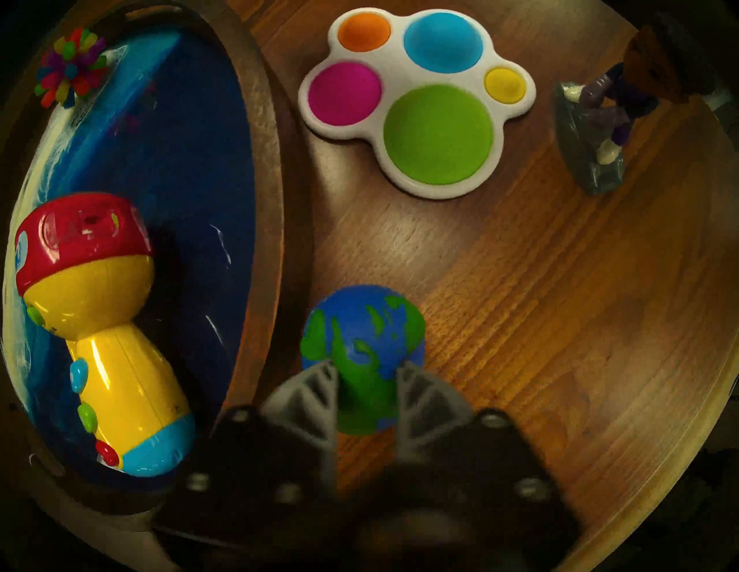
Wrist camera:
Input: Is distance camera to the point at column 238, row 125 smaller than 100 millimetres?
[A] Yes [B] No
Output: [B] No
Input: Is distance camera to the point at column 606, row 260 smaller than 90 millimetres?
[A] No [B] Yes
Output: [A] No
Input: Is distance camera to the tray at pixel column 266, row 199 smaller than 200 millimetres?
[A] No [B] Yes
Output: [B] Yes
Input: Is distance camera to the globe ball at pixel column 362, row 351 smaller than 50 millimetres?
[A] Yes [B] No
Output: [B] No
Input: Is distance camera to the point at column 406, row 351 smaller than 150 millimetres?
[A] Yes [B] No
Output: [A] Yes
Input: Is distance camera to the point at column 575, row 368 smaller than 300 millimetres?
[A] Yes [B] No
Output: [A] Yes
